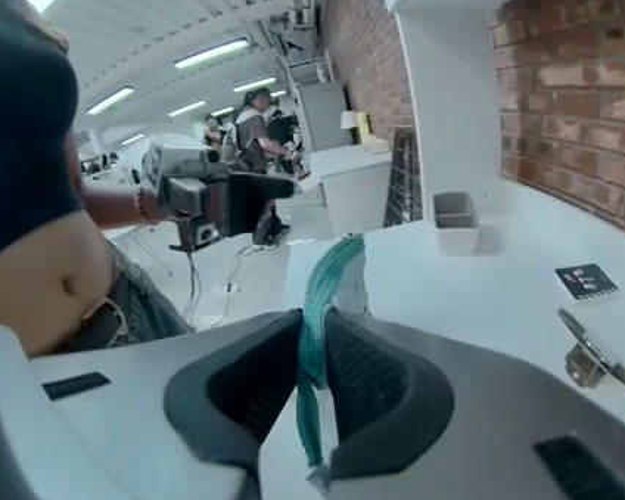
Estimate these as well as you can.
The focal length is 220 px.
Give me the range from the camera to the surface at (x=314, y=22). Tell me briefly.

Close to 2.10 m.

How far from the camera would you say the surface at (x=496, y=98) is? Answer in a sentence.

The surface at (x=496, y=98) sits about 0.36 m away.

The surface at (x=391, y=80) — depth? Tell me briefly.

1.02 m or so.

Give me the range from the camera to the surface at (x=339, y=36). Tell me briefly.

Somewhere near 1.63 m.

